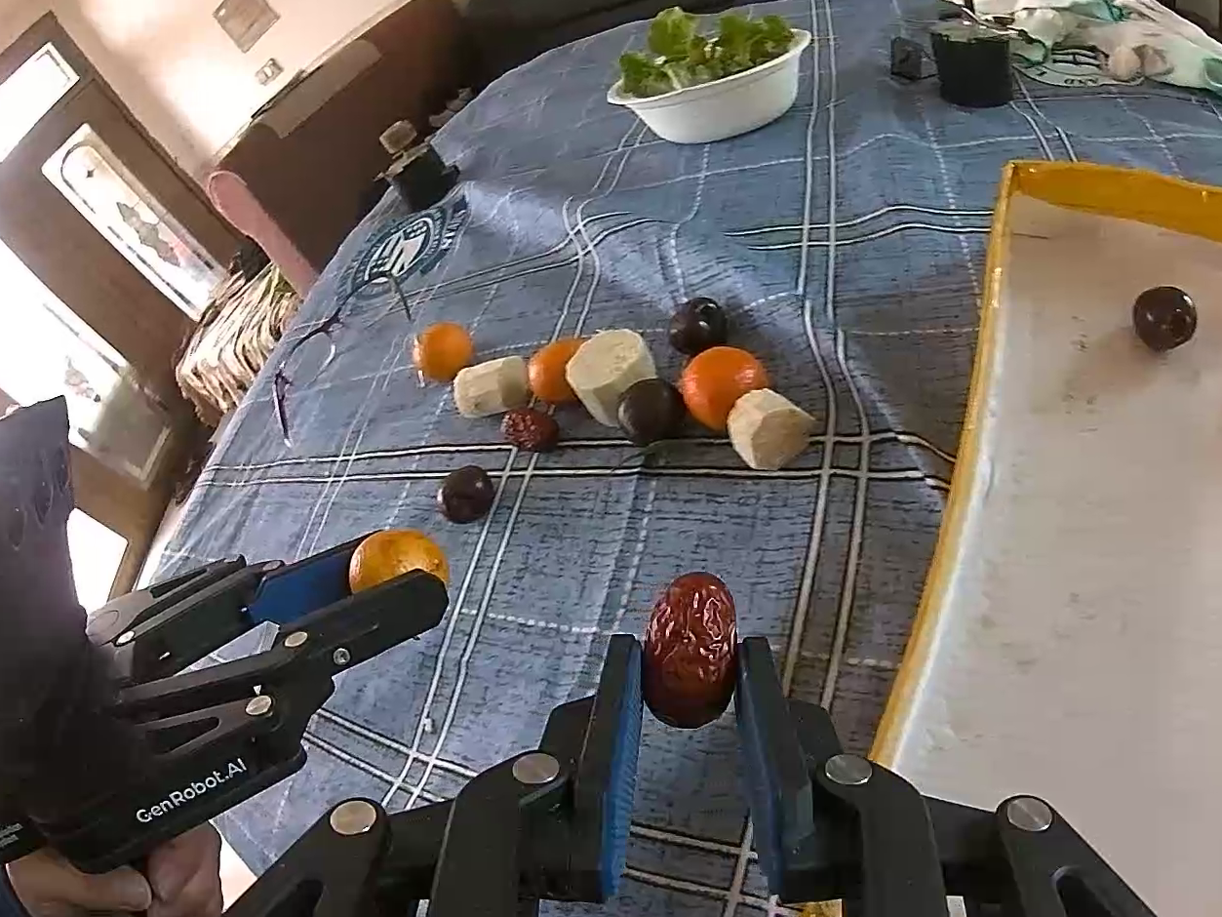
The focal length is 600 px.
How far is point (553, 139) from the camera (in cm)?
48.6
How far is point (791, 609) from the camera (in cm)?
20.3
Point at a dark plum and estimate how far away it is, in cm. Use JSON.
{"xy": [1163, 318], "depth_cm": 16.9}
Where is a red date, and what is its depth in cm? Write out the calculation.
Location: (690, 650)
Edges: (686, 729), (694, 572)
Apparent size = sqrt((694 - 686)^2 + (729 - 572)^2) = 157 px
Actual size ≈ 3.2 cm
Distance from the camera = focal length * actual size / apparent size = 600 * 3.2 / 157 = 12.2 cm
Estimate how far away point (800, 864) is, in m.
0.07
